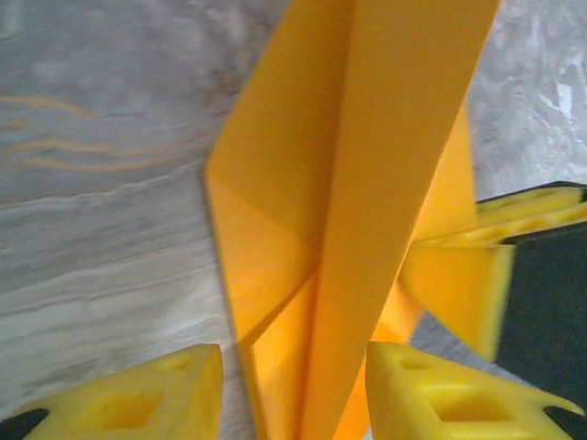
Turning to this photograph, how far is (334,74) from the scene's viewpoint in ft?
0.40

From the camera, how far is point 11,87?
7.5cm

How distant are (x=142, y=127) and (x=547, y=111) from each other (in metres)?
0.26

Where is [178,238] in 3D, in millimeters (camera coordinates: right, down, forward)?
(-28, 5, 103)

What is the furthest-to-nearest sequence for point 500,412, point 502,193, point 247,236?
point 502,193 > point 247,236 > point 500,412

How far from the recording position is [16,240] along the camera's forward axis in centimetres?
7.9

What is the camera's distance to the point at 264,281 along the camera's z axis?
11.9cm

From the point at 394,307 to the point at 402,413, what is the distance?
8.0 centimetres

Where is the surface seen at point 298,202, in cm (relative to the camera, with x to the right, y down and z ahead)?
(0.2, -0.5, 12.1)

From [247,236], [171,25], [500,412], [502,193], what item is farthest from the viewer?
[502,193]

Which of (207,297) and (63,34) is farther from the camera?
(207,297)

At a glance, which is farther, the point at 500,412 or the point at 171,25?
the point at 171,25

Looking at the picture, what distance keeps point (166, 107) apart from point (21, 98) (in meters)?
0.03

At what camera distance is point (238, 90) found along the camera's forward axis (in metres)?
0.11

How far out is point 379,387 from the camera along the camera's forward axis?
0.269ft

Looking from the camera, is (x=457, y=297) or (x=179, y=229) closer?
(x=179, y=229)

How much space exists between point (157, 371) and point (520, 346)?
95 millimetres

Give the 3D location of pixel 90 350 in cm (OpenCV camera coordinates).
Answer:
(-4.4, 2.8, 9.2)

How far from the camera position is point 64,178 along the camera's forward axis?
0.273 feet

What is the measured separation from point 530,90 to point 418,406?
228mm

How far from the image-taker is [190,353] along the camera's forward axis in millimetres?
84

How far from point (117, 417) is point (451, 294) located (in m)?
0.10

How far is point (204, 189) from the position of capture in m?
0.10
